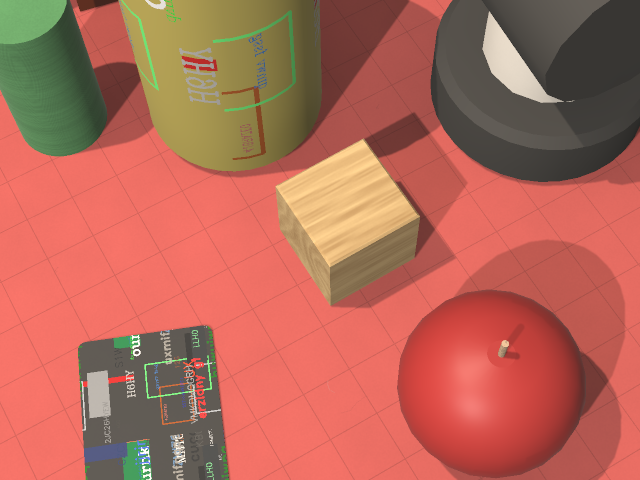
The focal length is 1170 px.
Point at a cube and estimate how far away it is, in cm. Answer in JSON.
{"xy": [347, 221], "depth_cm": 44.5}
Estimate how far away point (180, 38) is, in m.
0.410
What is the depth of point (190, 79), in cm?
43.3
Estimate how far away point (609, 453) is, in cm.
44.6
